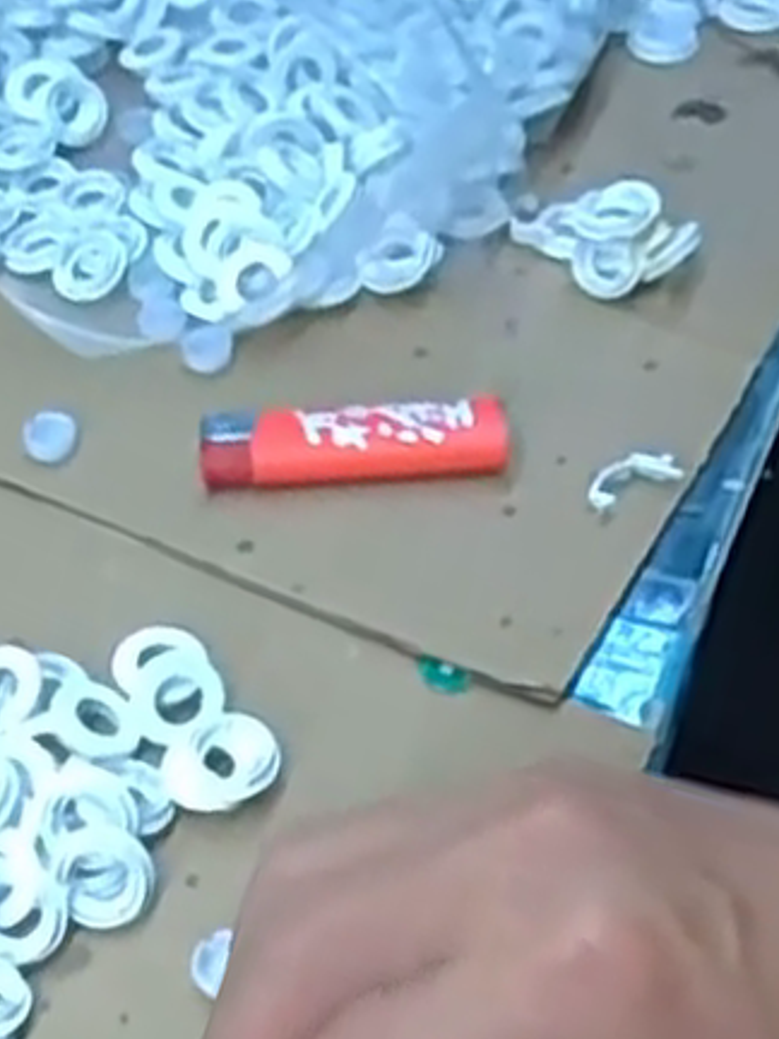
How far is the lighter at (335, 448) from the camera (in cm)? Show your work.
Endpoints: (198, 454), (511, 435)
Physical span: about 8.4 cm
Apparent span = sqrt((511 - 198)^2 + (454 - 435)^2) = 314 px
Focal length: about 1650 px
Distance = focal length * physical span / apparent span = 1650 * 8.4 / 314 = 44.1 cm
